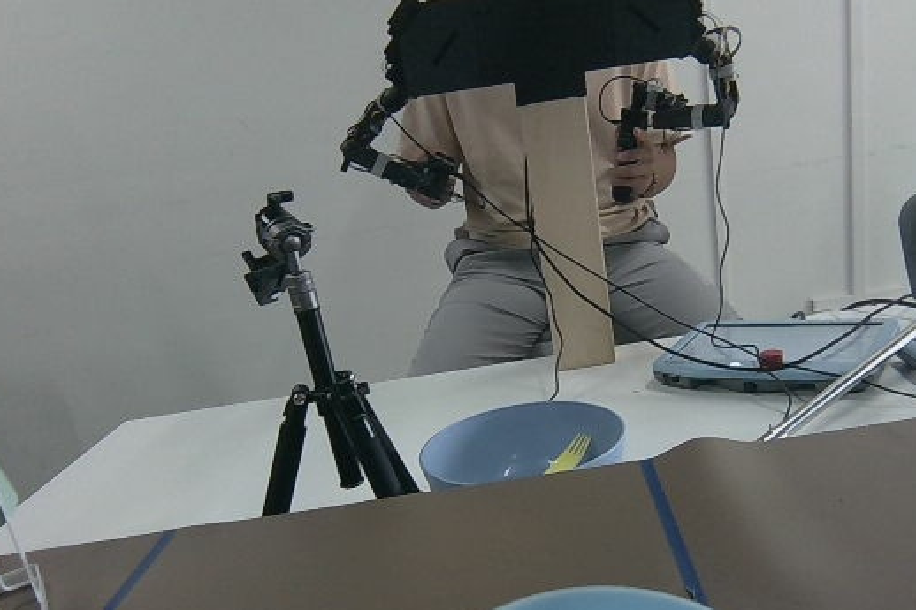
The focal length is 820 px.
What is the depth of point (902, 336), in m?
1.019
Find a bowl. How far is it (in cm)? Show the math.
Location: (511, 441)
Endpoints: (420, 457), (623, 424)
Size in the image = √((623 − 420)² + (457 − 424)²) = 206 px
Real size ≈ 19.4 cm
Depth = focal length × real size / size in the image = 820 × 19.4 / 206 = 77.2 cm
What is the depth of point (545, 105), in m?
1.146
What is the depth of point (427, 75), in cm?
112.7
